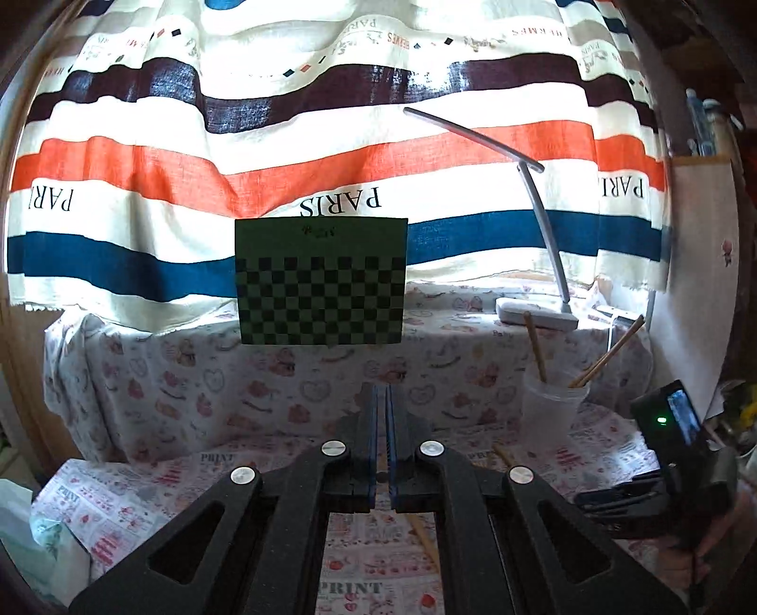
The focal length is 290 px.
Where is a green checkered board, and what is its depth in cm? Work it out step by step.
Location: (321, 281)
Endpoints: (235, 279), (405, 281)
Size in pixels = sqrt((405 - 235)^2 + (281 - 279)^2) = 170 px
Physical size ≈ 17.3 cm
Depth = focal length * physical size / size in pixels = 290 * 17.3 / 170 = 29.5 cm
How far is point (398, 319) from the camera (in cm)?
30.5
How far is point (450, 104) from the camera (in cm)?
36.0
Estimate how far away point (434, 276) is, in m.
0.442
